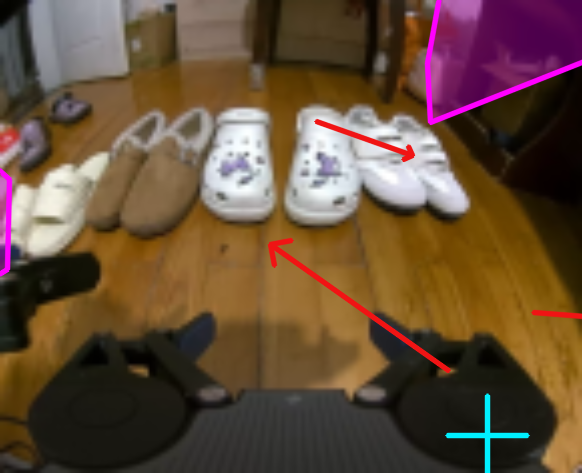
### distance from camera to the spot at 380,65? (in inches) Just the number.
37.3

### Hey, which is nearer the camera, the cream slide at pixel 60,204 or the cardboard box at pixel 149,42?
cream slide

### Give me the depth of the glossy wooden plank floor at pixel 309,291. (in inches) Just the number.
12.7

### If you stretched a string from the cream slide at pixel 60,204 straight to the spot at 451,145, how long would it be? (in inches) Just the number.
35.3

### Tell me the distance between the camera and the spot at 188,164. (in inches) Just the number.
14.6

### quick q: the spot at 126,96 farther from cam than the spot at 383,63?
no

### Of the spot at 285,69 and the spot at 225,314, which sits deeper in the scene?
spot at 285,69

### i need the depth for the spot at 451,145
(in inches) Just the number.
24.5

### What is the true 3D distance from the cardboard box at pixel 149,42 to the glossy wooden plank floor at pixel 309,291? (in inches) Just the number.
48.5

